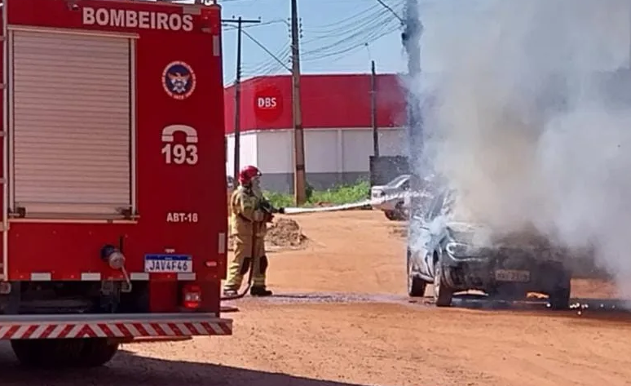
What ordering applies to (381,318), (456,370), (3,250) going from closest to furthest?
(3,250)
(456,370)
(381,318)

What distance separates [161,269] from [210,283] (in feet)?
1.57

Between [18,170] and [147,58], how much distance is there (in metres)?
1.36

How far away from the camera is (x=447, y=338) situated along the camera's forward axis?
14575mm

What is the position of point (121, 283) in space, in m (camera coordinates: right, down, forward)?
(-1.50, 0.70, 10.67)

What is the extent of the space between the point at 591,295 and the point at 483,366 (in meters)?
8.43

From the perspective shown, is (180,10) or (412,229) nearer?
(180,10)

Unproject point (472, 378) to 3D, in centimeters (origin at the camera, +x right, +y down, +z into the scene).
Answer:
(133, 157, 1170)

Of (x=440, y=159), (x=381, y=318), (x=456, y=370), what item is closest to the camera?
(x=456, y=370)

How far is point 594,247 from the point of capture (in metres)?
17.7

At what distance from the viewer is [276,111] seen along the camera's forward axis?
77.9 meters

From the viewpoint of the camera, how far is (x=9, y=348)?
1404cm

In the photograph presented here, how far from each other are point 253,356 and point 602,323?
4821 mm

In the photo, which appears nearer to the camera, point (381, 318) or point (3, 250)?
point (3, 250)

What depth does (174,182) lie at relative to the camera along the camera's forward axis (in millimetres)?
10854

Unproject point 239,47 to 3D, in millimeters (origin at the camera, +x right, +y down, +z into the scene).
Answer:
(-3854, -7336, 69497)

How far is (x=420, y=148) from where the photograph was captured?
85.3 feet

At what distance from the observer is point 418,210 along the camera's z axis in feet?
66.4

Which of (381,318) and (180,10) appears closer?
(180,10)

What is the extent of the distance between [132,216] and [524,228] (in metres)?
8.03

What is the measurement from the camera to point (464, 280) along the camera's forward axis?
17565mm

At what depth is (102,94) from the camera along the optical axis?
10622mm

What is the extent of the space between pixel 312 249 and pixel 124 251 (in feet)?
73.4
